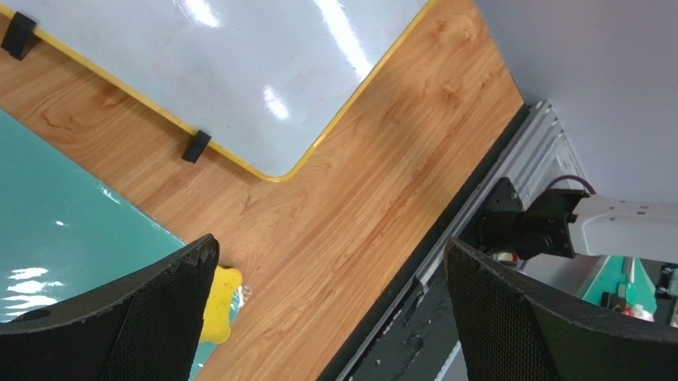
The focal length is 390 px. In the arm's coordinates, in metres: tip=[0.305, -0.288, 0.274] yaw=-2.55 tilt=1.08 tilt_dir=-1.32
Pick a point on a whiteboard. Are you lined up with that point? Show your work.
Whiteboard: at (241, 51)
Spot straight below the gripper: (190, 240)
Offset right in the picture ≈ 0.019 m
Offset up in the picture ≈ 0.164 m
Picture right, in the arm's axes = (cos(yaw), sin(yaw)) = (cos(-2.55), sin(-2.55)) = (-0.830, -0.558)
Picture up, in the arm's axes = (-sin(yaw), cos(yaw)) = (0.558, -0.830)
Move = offset right * picture right + offset up * picture up = 0.019 * (-0.830, -0.558) + 0.164 * (0.558, -0.830) = (0.076, -0.147) m
New position = tip + move = (0.305, -0.288) + (0.076, -0.147) = (0.381, -0.435) m
Length of the move = sqrt(0.076^2 + (-0.147)^2) = 0.165 m
Lined up (within 0.02 m)? 0.165 >= 0.02, so no
